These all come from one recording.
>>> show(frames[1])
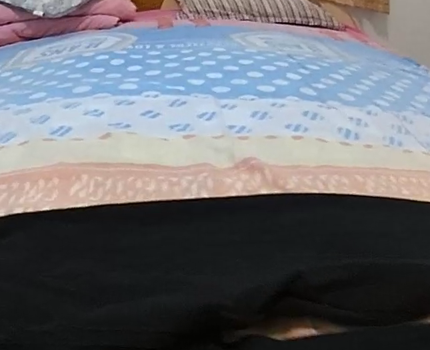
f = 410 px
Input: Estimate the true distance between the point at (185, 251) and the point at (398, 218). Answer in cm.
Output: About 19.7 centimetres.
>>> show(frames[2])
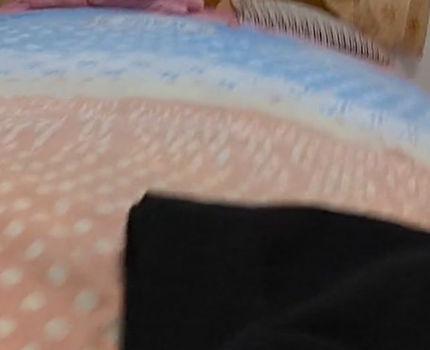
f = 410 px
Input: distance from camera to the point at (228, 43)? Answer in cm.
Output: Roughly 92.6 centimetres.
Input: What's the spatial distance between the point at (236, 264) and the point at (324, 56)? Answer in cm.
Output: Close to 109.0 centimetres.
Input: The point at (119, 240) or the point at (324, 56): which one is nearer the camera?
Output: The point at (119, 240) is closer.
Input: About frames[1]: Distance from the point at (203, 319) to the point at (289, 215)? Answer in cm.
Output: Around 13.9 centimetres, point to point.
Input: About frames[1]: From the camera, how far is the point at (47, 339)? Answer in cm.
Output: I'd estimate 20.5 centimetres.
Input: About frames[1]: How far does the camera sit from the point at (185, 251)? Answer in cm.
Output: It's 28.4 centimetres away.
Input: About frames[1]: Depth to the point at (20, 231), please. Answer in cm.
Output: Looks like 29.5 centimetres.
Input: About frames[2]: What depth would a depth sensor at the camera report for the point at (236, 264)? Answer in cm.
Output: The camera is 18.2 centimetres from the point at (236, 264).
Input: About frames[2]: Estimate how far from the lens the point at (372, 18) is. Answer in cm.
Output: It's roughly 171.5 centimetres from the lens.
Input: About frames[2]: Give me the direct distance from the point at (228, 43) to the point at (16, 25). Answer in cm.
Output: The distance is about 48.8 centimetres.
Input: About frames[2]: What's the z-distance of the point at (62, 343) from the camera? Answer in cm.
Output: It's roughly 14.4 centimetres from the lens.
